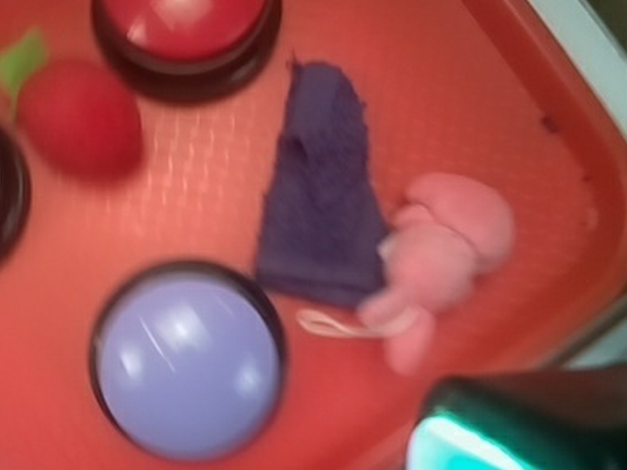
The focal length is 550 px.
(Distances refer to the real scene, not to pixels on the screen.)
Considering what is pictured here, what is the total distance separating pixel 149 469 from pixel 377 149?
0.593 ft

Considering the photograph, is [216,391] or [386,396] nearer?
[216,391]

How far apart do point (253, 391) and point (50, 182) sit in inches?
5.22

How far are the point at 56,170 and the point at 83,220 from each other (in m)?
0.03

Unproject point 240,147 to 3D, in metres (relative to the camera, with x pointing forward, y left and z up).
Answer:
(0.255, 0.033, 0.041)

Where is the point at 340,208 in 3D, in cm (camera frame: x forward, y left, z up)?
(24.5, -1.2, 1.2)

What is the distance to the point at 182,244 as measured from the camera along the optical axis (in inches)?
9.63

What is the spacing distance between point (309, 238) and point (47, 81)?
0.13 meters

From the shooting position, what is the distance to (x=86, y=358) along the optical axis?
9.03 inches

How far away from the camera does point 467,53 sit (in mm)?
284

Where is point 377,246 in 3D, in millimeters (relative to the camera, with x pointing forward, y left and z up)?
(246, -28, -5)

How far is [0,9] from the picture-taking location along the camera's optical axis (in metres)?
0.24

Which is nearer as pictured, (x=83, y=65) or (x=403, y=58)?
(x=83, y=65)

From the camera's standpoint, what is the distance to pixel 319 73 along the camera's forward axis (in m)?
0.25

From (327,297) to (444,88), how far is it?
0.12 meters

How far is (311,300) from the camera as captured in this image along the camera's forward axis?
251mm

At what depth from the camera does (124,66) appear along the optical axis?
238mm

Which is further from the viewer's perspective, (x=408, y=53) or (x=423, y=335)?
(x=408, y=53)

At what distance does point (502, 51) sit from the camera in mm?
286

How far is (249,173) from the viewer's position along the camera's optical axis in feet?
0.83

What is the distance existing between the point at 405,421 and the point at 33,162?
20.7cm
